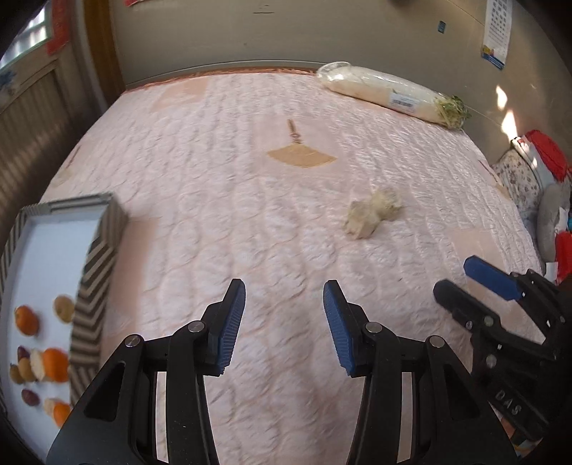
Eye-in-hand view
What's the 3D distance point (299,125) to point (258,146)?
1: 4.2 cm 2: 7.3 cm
2
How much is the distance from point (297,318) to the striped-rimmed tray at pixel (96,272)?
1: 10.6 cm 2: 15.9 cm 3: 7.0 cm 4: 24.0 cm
2
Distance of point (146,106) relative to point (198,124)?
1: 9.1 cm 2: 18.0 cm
2
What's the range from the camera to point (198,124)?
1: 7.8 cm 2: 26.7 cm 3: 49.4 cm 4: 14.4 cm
2
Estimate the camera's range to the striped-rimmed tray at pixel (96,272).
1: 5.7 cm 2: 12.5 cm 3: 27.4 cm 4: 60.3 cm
2
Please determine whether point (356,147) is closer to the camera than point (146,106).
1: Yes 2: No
1
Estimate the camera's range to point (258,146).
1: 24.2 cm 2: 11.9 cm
1
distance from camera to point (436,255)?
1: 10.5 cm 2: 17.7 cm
2
